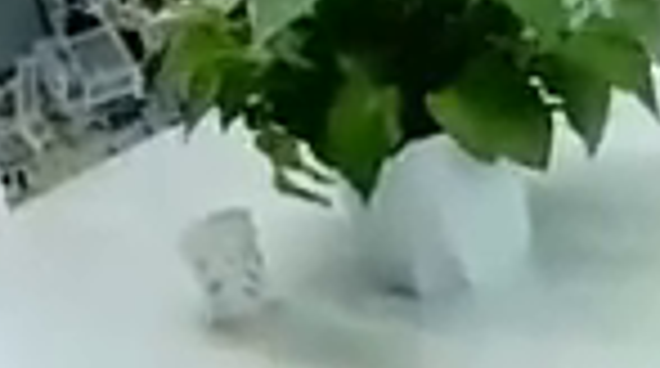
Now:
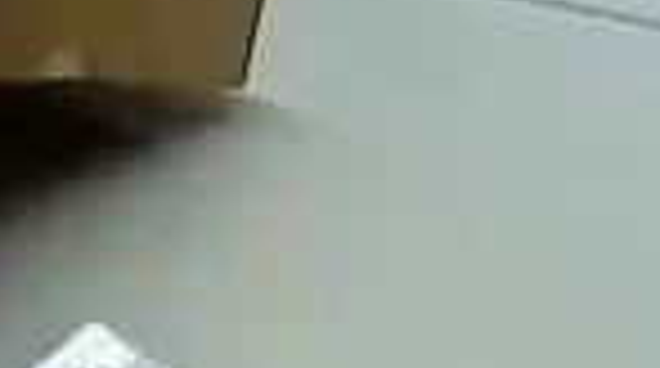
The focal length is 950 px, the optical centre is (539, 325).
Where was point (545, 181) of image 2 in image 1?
out of view
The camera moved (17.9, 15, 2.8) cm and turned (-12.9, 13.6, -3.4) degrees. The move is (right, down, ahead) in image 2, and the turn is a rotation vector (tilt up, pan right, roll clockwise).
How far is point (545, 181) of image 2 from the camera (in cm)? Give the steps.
In image 1: out of view, so can't triangulate
Estimated depth: about 29.1 cm
